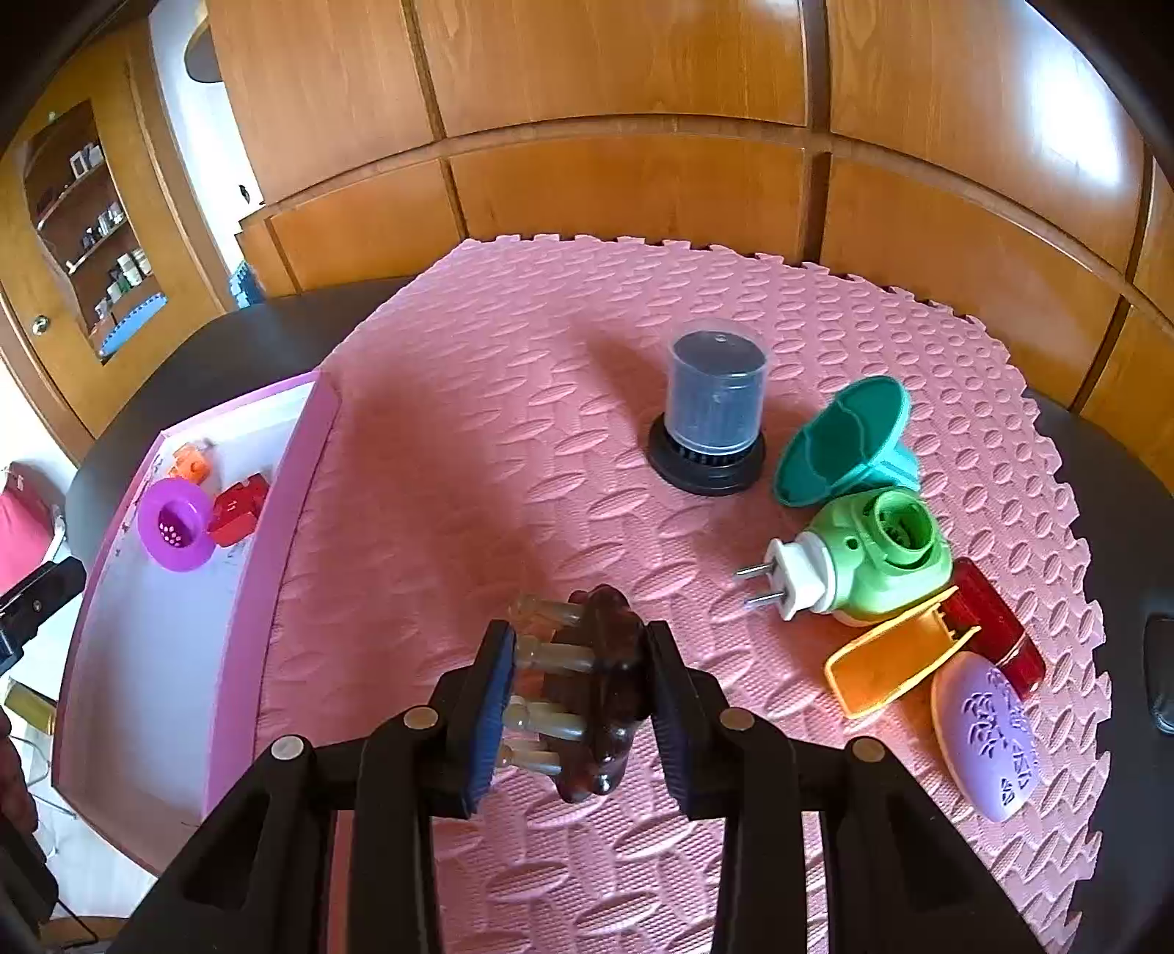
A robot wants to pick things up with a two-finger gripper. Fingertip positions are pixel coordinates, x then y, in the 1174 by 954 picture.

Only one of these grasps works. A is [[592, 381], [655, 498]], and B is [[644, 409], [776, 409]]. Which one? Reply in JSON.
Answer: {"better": "B", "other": "misses"}

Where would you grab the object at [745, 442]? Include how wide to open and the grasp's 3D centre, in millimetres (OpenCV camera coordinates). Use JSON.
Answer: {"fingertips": [[641, 398], [785, 423]], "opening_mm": 64, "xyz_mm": [58, -44, 184]}

